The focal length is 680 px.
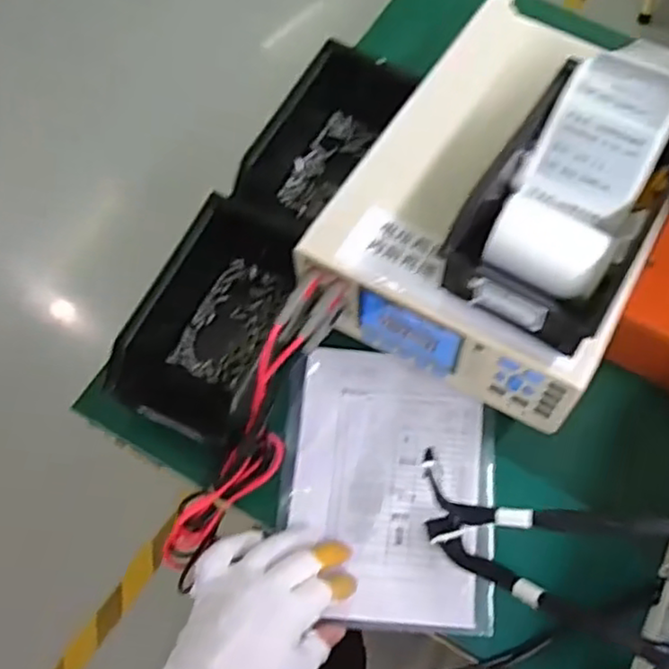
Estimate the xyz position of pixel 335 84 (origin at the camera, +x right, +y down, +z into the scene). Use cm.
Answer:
(0.5, -23.5, 67.0)

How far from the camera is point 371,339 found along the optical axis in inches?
20.11

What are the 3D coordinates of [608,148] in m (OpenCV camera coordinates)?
(0.176, -0.118, 0.423)

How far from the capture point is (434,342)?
0.474 m

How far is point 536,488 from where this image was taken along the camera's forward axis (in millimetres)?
523

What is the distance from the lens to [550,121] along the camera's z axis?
1.422ft

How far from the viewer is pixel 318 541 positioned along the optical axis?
494 mm

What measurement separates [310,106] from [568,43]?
0.242 metres

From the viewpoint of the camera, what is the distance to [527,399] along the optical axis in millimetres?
456

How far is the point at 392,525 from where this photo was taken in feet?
1.666

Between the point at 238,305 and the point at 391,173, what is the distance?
18.2 centimetres

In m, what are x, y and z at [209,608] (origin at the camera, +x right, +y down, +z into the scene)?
(-0.079, 0.177, 0.436)

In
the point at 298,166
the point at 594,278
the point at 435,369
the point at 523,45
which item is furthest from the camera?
the point at 298,166

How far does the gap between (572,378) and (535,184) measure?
129 millimetres

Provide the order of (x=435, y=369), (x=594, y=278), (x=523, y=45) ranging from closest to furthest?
(x=594, y=278)
(x=435, y=369)
(x=523, y=45)

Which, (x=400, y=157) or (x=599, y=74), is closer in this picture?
(x=599, y=74)

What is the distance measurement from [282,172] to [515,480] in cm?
35.3

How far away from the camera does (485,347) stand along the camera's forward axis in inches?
17.00

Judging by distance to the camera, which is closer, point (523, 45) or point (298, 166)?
point (523, 45)

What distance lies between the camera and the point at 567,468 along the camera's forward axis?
1.705ft

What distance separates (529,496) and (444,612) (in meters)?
0.117

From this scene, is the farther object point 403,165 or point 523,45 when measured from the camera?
point 523,45

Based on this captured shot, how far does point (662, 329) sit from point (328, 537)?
28.7cm
